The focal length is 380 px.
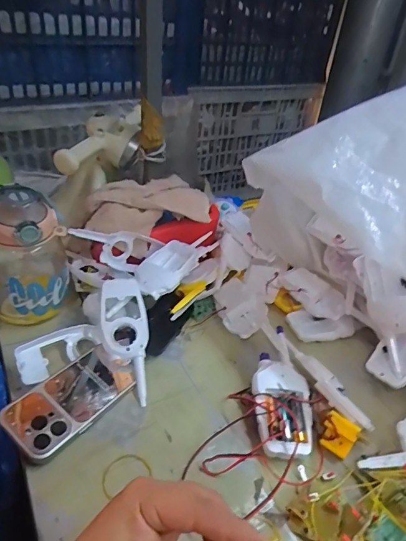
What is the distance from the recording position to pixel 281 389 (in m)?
0.437

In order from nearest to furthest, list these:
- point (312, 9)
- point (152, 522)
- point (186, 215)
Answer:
point (152, 522) → point (186, 215) → point (312, 9)

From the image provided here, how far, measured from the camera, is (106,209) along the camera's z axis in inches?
22.25

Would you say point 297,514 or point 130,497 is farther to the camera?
point 297,514

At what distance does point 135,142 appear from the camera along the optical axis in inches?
24.34

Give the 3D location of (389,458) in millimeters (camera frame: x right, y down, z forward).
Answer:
(192, 194, 393)

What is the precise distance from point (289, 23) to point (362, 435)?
4.028 ft

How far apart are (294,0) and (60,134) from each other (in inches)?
32.84

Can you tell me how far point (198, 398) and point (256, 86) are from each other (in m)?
1.128

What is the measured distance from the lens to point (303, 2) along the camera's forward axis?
1170 mm

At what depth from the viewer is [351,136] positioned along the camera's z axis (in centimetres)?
41.9

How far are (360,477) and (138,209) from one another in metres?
0.432

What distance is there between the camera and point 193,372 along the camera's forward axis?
19.57 inches

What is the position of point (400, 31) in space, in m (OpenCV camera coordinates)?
(0.607, -0.735, 1.171)

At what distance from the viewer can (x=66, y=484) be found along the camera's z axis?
368 mm

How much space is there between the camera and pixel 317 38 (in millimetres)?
1281

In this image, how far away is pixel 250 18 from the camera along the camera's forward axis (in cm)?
111.7

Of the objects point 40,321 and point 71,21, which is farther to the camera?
point 71,21

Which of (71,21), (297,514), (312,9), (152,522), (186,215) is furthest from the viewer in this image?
(312,9)

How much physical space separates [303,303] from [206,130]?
0.859 metres

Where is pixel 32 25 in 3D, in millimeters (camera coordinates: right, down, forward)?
(-361, -518, 805)

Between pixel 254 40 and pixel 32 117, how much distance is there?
0.705 meters

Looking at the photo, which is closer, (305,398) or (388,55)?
(305,398)
